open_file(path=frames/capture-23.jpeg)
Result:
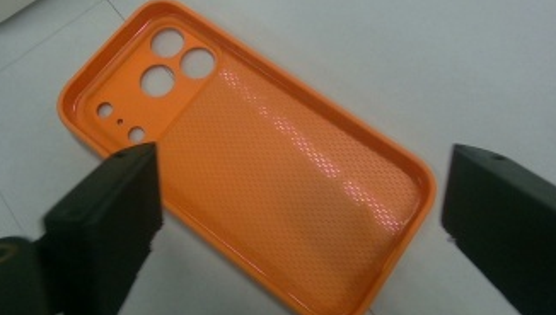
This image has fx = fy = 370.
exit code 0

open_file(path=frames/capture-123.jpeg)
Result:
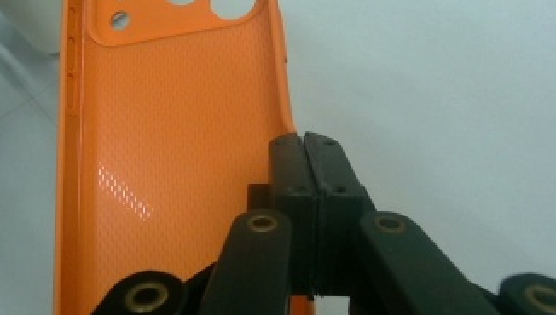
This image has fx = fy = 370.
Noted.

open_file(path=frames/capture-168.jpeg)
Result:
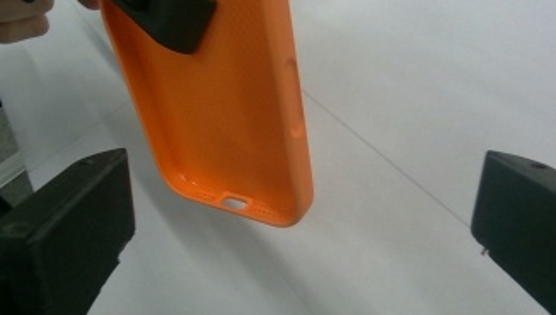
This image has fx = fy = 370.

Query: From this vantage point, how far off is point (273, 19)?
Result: 4.0 inches
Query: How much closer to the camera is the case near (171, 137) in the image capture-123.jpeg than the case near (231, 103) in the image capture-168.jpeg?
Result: 1.1 inches
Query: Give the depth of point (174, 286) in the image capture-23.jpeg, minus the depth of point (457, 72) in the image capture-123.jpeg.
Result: -4.6 inches
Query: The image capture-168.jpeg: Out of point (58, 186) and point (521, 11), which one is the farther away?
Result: point (521, 11)
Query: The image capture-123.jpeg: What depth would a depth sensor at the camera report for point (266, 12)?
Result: 4.7 inches
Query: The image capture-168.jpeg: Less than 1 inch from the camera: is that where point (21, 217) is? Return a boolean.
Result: false
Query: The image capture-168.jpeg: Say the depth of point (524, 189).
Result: 3.0 inches
